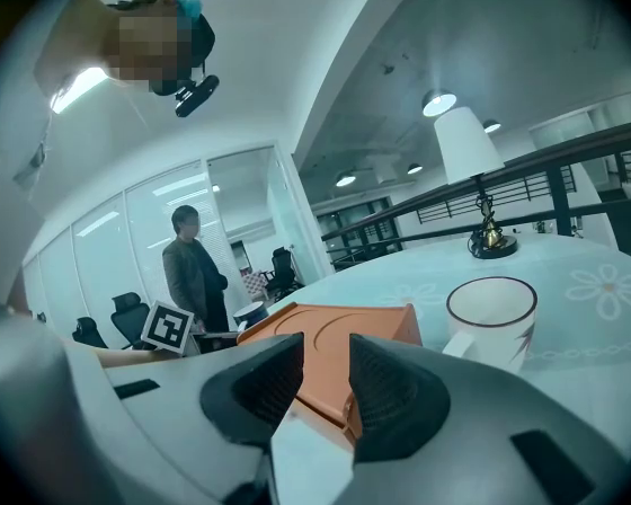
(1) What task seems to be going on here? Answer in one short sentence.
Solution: A gripper seems to be reaching for or handling an orange tray-like object on a table.
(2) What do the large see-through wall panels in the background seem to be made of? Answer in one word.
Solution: Glass
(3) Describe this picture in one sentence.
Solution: A wide-angle view shows dark gripper jaws by an orange tray-like object on a table with a white mug and a lamp, while a person stands in the office-like room behind.
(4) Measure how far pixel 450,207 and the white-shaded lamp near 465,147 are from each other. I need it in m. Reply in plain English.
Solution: The vector from pixel 450,207 to the white-shaded lamp near 465,147 has a length of 5.96 meters.
